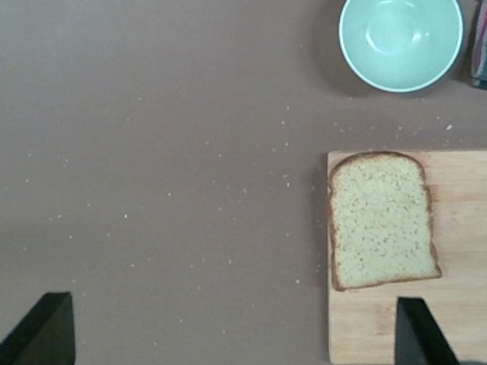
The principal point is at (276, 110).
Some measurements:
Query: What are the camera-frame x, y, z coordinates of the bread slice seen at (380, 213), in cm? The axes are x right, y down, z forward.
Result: (11.1, 11.0, 58.3)
